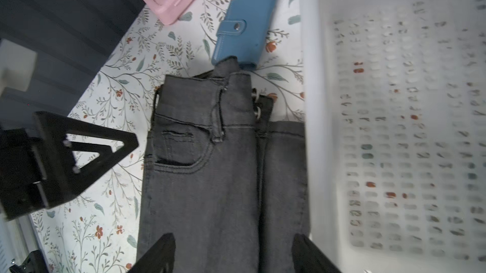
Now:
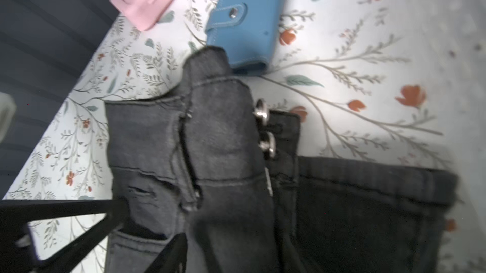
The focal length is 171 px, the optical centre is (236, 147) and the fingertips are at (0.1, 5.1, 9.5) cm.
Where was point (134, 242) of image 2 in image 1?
[169, 168]
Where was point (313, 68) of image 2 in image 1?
[283, 69]
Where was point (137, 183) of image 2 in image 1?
[178, 129]
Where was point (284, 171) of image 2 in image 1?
[261, 128]
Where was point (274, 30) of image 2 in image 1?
[262, 42]
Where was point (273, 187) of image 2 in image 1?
[255, 136]
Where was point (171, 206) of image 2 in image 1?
[204, 140]
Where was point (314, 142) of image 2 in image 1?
[279, 114]
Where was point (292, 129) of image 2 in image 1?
[268, 106]
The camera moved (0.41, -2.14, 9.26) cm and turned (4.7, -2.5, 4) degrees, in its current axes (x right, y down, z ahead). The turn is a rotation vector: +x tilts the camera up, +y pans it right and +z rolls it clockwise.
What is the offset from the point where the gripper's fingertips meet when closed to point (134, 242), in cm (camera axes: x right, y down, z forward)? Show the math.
In image 1: (169, 168)
Lens distortion: small, but non-square pixels can throw off triangulation
Estimated depth ≈ 14.3 cm
Right of the camera ≈ -8.6 cm
Down from the camera ≈ 7.5 cm
From the fingertips = (right, down, depth) - fingertips = (-8.6, 7.5, 14.3) - (0.1, 5.1, 9.5) = (-8.7, 2.4, 4.8) cm
Is that point where the fingertips would close? no
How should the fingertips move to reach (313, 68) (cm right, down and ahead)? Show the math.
In image 1: (283, 69)
Lens distortion: small, but non-square pixels can throw off triangulation
Estimated depth ≈ 14.2 cm
Right of the camera ≈ 6.4 cm
Down from the camera ≈ -6.1 cm
From the fingertips = (right, down, depth) - fingertips = (6.4, -6.1, 14.2) - (0.1, 5.1, 9.5) = (6.3, -11.2, 4.7) cm
Is that point where the fingertips would close? no
